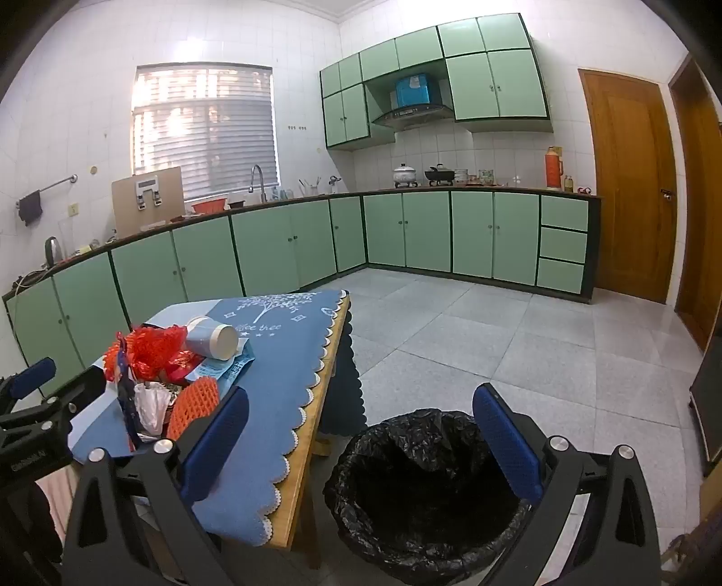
(1) how about the spot at pixel 272,99, is it farther than 500 cm from the camera
(Y/N)
Solution: N
(2) How far into the scene is the spot at pixel 275,373, counting from the camera? Round it.
Solution: 37 cm
(3) In three-dimensional space, how far apart are the spot at pixel 383,184 and the spot at pixel 233,239? Round it.
Solution: 193 cm
(4) What's the range from the camera to the spot at pixel 451,258? Round it.
Solution: 222 cm
(5) Distance of the spot at pixel 402,167 from the lens? Round it.
Solution: 244 cm
(6) Say whether the spot at pixel 383,184 is located less than 200 cm from the camera that shot this. (Y/N)
Solution: N
